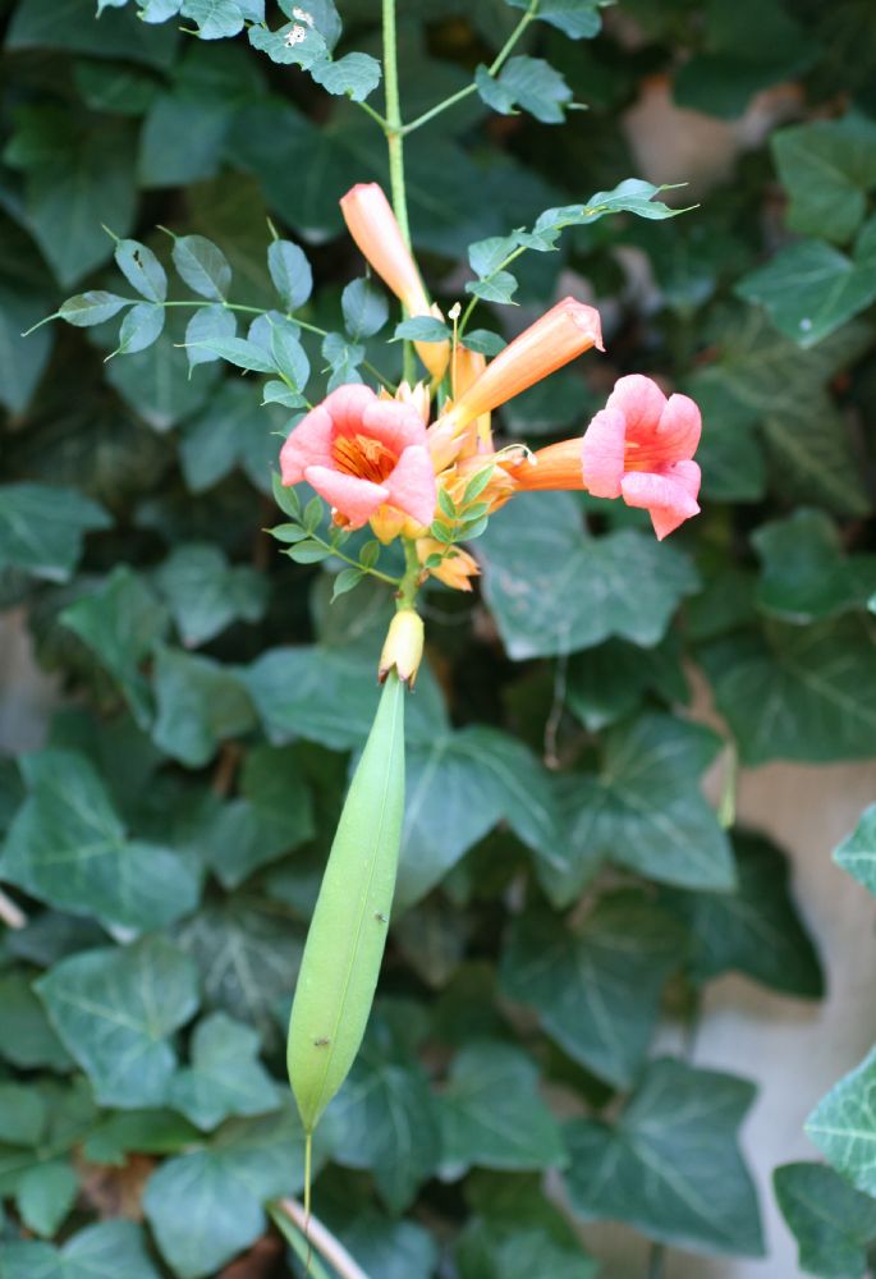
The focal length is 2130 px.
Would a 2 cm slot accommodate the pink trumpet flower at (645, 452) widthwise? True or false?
false
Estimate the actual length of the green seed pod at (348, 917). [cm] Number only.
11.5
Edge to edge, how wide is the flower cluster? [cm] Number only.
10.5
